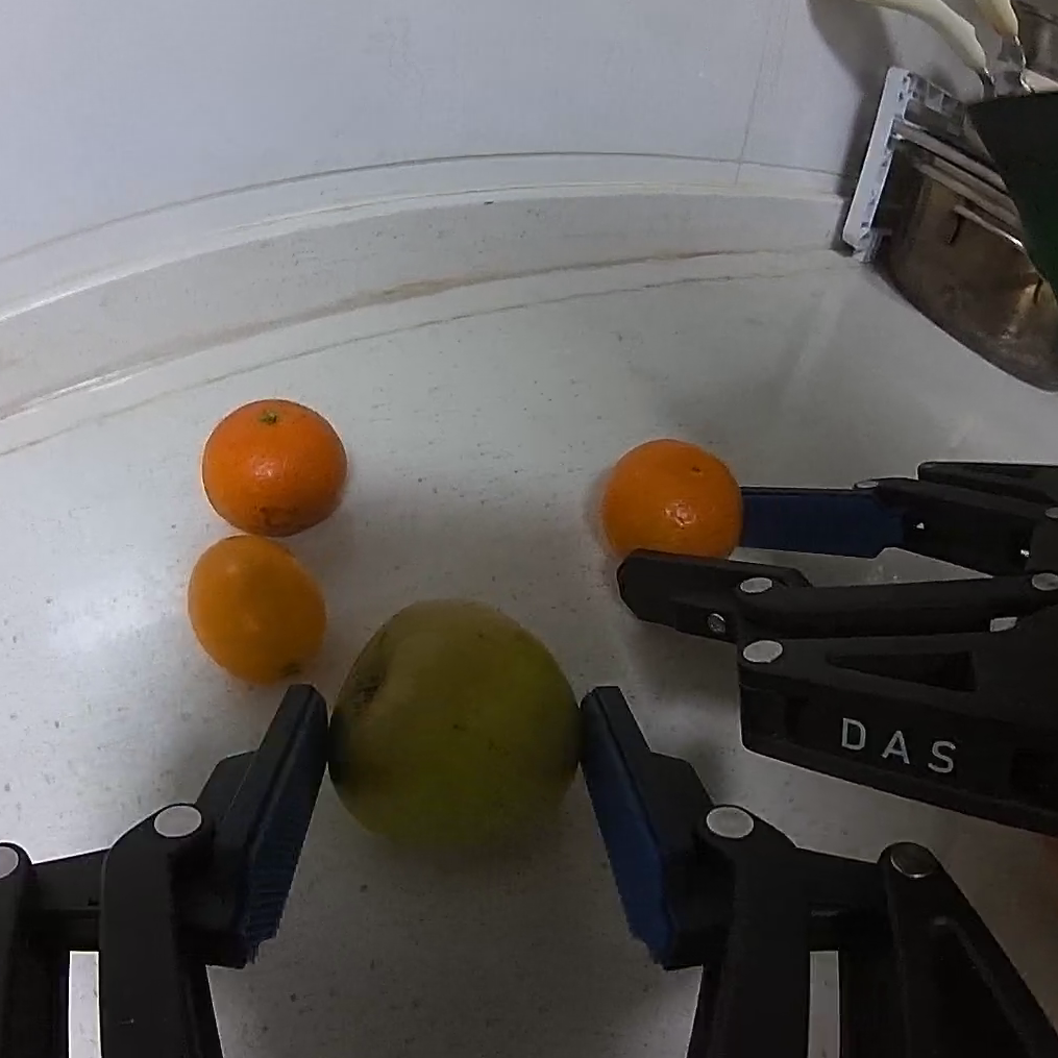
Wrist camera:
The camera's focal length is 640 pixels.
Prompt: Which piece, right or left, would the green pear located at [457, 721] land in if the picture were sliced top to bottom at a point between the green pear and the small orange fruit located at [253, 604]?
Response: right

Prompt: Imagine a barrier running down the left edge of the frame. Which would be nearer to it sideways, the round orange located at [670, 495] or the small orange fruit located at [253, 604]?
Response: the small orange fruit

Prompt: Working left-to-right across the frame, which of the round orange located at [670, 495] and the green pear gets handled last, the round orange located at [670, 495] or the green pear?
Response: the round orange

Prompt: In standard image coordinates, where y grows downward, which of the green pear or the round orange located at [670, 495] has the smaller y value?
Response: the round orange

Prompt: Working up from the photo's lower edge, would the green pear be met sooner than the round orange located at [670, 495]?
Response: yes

